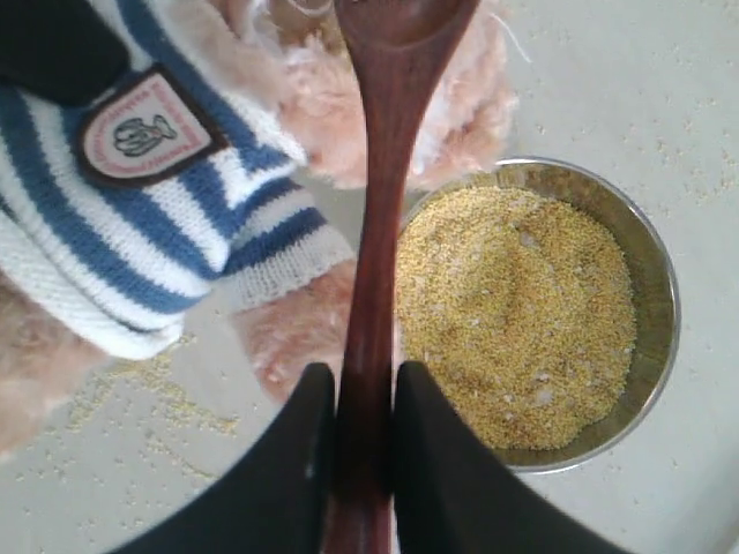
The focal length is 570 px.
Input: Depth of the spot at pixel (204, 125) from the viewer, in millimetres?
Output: 163mm.
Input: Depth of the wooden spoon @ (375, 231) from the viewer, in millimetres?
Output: 111mm.
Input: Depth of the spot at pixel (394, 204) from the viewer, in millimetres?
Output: 113mm.
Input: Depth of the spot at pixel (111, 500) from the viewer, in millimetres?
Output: 296mm.
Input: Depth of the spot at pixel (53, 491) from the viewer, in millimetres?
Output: 295mm.
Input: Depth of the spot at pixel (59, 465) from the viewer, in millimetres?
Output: 296mm.
